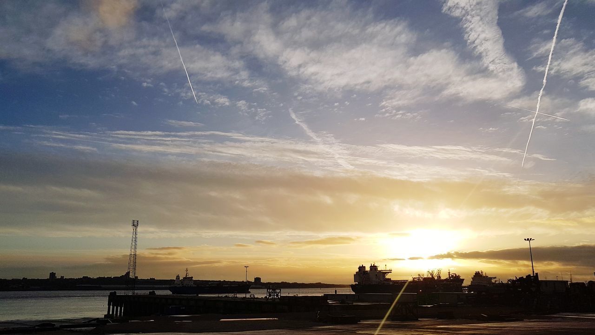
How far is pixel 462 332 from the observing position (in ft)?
92.6

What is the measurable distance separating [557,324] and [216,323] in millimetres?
31360

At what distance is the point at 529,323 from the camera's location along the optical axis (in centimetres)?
3822

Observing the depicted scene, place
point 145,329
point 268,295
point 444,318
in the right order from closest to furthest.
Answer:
1. point 145,329
2. point 444,318
3. point 268,295

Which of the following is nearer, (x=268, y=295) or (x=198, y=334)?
(x=198, y=334)

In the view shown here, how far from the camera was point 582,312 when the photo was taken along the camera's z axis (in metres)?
65.1

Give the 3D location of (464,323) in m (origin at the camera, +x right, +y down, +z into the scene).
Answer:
(16.20, 15.12, 38.44)

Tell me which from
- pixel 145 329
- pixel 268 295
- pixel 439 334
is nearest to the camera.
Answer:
pixel 439 334

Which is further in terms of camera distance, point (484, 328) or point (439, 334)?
point (484, 328)

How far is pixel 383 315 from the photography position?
46.9m

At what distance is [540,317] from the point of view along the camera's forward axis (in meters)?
48.7

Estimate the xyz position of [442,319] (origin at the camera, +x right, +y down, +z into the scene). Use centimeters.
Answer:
(1600, 1672, 4369)

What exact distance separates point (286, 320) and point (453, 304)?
48.2 meters

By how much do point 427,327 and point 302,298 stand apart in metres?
36.0

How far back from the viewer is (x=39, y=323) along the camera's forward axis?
44.8 m

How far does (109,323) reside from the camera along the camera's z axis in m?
40.3

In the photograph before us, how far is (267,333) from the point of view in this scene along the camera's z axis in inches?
1154

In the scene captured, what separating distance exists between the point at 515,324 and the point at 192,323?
99.0ft

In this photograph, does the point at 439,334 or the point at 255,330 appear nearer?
the point at 439,334

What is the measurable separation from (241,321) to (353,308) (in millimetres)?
21440

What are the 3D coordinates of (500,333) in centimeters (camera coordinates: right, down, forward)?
(1413, 1157, 2761)

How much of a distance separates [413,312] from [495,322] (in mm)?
8201

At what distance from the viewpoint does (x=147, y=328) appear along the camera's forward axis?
32.7 meters
